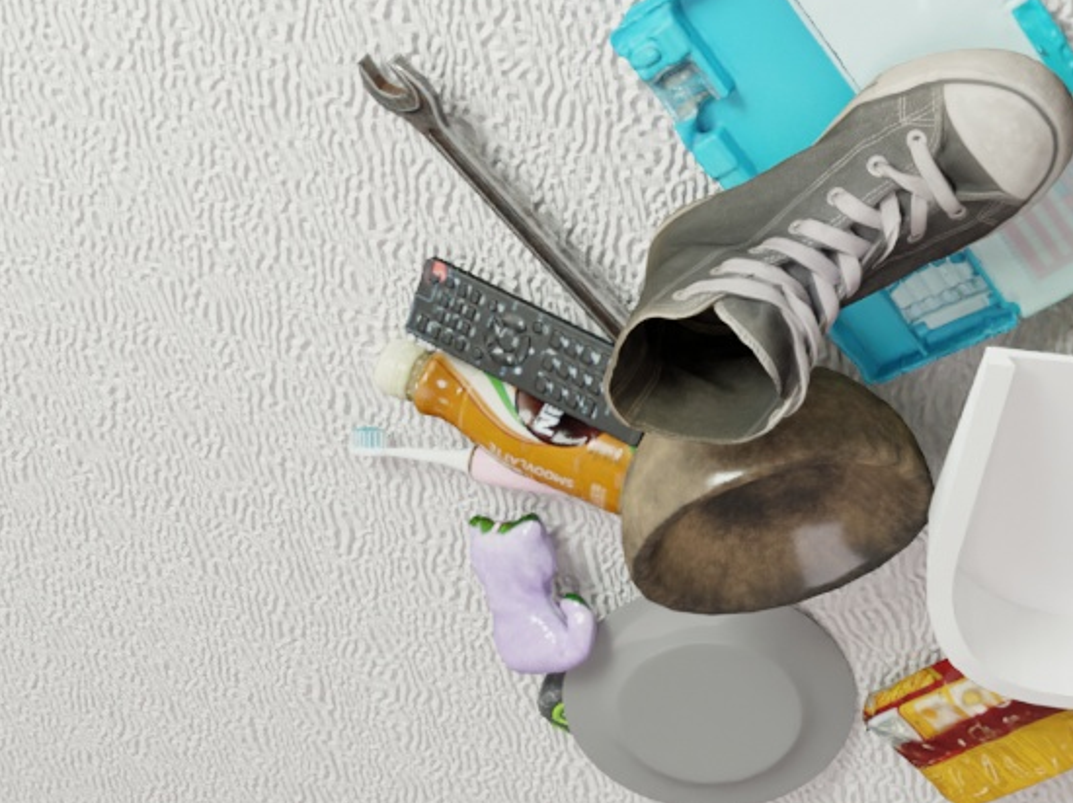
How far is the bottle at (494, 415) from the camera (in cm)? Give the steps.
Opposite edges: (377, 387), (634, 450)
True span ~ 14.6 cm
Apparent span = sqrt((634 - 377)**2 + (450 - 387)**2) = 265 px
Focal length ~ 1790 px
Distance = focal length * true span / apparent span = 1790 * 14.6 / 265 = 98.6 cm
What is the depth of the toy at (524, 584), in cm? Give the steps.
Opposite edges: (511, 520), (557, 674)
True span ~ 9.5 cm
Apparent span = sqrt((557 - 511)**2 + (674 - 520)**2) = 161 px
Distance = focal length * true span / apparent span = 1790 * 9.5 / 161 = 105.6 cm
